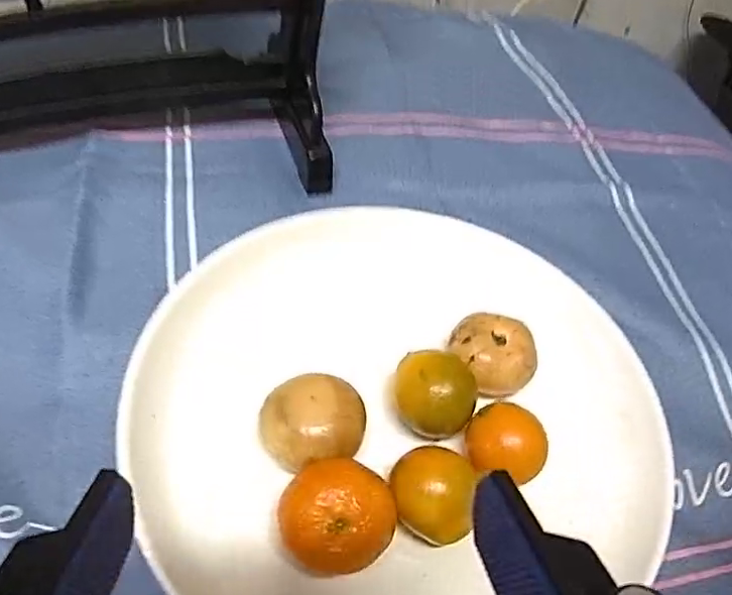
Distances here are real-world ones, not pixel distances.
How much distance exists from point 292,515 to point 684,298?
0.30 m

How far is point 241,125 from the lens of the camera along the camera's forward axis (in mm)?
428

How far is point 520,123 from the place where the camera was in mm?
460

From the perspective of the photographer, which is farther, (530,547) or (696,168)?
(696,168)

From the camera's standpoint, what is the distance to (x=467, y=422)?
273 millimetres

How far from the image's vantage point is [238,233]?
14.27 inches

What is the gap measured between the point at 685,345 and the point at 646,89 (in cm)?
32.0

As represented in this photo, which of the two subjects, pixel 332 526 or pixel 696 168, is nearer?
pixel 332 526

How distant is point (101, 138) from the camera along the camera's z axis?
0.39m

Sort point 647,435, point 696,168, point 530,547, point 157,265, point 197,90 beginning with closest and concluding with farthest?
point 530,547, point 647,435, point 157,265, point 197,90, point 696,168

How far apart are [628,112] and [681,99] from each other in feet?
0.40

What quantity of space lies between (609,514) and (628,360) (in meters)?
0.08

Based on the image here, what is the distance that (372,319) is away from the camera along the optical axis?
1.051 feet

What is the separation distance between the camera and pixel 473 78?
49.1cm

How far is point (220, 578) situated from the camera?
21.7 cm

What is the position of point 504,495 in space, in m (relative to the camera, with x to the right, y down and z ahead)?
(0.025, 0.035, 0.104)

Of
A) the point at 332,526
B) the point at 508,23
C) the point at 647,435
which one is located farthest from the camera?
the point at 508,23

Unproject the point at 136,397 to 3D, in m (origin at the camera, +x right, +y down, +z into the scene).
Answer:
(-0.095, 0.042, 0.243)

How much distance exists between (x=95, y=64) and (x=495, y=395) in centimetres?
31.2

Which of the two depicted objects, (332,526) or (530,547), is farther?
(332,526)

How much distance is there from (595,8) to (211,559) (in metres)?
1.22

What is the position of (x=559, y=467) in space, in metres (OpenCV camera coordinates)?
(0.096, 0.082, 0.287)

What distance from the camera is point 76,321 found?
292mm
